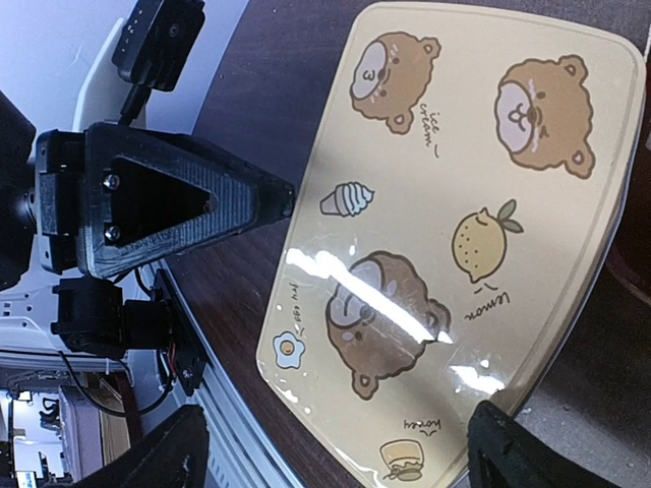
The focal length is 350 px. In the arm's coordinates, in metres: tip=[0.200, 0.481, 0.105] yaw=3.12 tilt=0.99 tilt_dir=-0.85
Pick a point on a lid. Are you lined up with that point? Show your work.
Lid: at (464, 188)
Where the gripper would land if it went straight down: (405, 405)
Error right in the picture ≈ 0.032 m
Error up in the picture ≈ 0.072 m
Picture right, in the arm's axes = (cos(yaw), sin(yaw)) = (cos(3.12), sin(3.12)) = (-1.000, 0.022)
Picture up, in the arm's axes = (-sin(yaw), cos(yaw)) = (-0.022, -1.000)
Move = error right × picture right + error up × picture up = 0.032 × (-1.000, 0.022) + 0.072 × (-0.022, -1.000) = (-0.034, -0.071) m
Target = tip + move = (0.200, 0.481) + (-0.034, -0.071) = (0.166, 0.410) m
Length of the move = √((-0.034)² + (-0.071)²) = 0.079 m
Lined up (within 0.02 m)? 0.079 ≥ 0.02, so no
